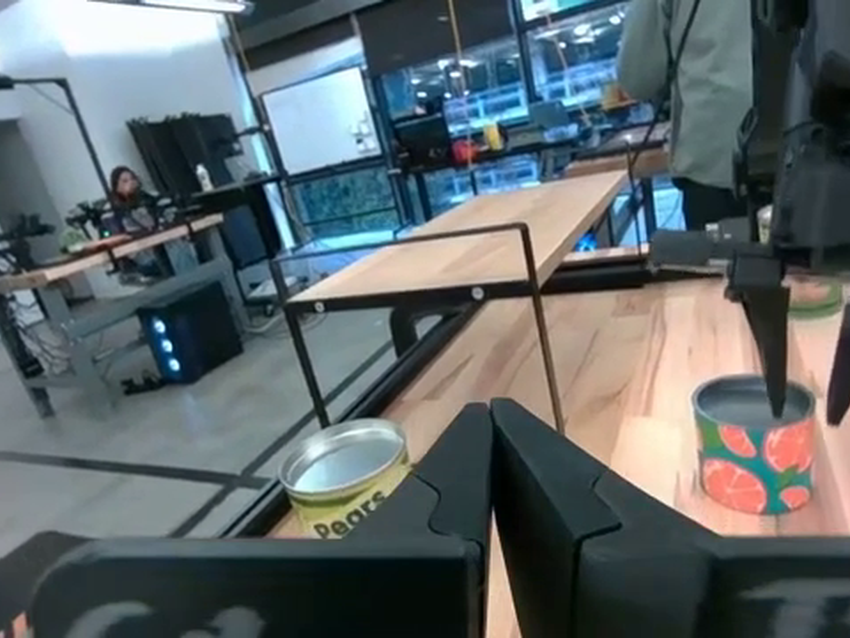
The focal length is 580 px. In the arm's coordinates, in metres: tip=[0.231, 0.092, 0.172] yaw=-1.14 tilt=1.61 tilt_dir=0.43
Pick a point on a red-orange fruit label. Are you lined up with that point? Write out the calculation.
Red-orange fruit label: pixel (755, 465)
Spot straight below the gripper: below the image
Error right in the image ≈ 0.138 m
Error up in the image ≈ 0.180 m
Image right, in the arm's axes = (cos(yaw), sin(yaw)) = (cos(-1.14), sin(-1.14)) = (0.418, -0.909)
Image up, in the arm's axes = (-sin(yaw), cos(yaw)) = (0.909, 0.418)
Move = error right × image right + error up × image up = 0.138 × (0.418, -0.909) + 0.180 × (0.909, 0.418) = (0.221, -0.050) m
Target = tip + move = (0.231, 0.092) + (0.221, -0.050) = (0.452, 0.042) m
Length of the move = √(0.221² + (-0.050)²) = 0.227 m
Lined up (within 0.02 m)? 0.227 ≥ 0.02, so no
